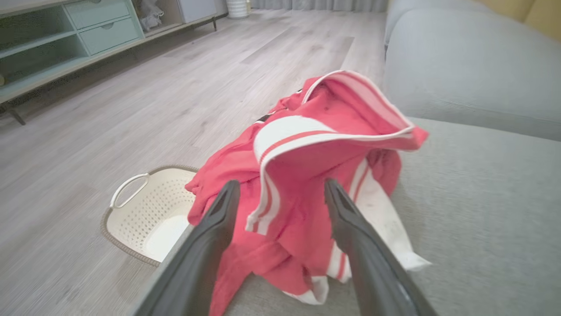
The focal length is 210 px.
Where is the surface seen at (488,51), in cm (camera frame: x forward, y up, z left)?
(53.8, 31.1, -55.6)

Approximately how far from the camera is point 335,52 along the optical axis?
1686mm

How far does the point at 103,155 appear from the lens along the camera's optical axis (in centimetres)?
88.1

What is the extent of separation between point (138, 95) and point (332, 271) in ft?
5.054

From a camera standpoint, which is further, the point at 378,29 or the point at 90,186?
the point at 378,29

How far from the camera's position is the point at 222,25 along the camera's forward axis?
2582 millimetres

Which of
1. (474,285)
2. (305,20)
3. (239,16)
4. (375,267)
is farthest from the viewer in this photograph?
(239,16)

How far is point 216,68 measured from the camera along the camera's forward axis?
60.51 inches

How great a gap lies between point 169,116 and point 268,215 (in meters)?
1.144

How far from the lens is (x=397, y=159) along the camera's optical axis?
21.4 cm

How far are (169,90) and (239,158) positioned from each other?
4.491ft

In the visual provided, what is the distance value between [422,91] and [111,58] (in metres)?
2.285

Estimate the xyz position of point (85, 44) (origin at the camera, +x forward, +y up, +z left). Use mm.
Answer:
(1279, 777, 1228)

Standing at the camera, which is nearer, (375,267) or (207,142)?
(375,267)

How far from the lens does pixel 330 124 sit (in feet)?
0.515

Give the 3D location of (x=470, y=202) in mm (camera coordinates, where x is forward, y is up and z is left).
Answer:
(199, -34, -182)

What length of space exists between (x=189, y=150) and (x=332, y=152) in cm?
86.0

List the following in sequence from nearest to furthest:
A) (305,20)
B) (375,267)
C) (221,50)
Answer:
(375,267) → (221,50) → (305,20)

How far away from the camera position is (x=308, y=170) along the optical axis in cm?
12.9

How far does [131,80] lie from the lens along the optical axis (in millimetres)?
1449

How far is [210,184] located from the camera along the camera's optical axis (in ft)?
0.590

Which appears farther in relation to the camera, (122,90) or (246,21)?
(246,21)

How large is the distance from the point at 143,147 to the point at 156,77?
0.821 metres
